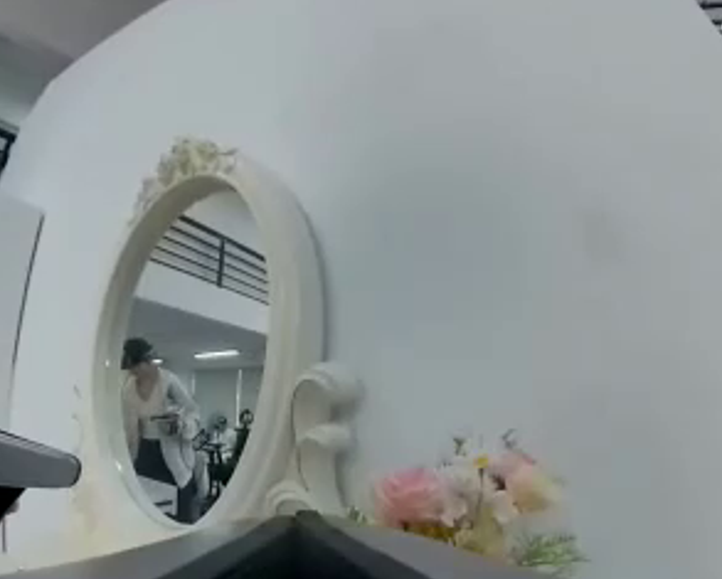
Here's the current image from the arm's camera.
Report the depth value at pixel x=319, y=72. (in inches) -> 23.2 in.
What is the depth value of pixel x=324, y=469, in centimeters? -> 36.3 cm.
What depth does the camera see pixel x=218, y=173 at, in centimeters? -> 55.3 cm.
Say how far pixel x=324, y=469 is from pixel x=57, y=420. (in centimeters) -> 80.7 cm.
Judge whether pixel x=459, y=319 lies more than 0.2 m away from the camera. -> Yes.
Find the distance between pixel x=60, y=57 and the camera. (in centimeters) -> 335.7 cm.
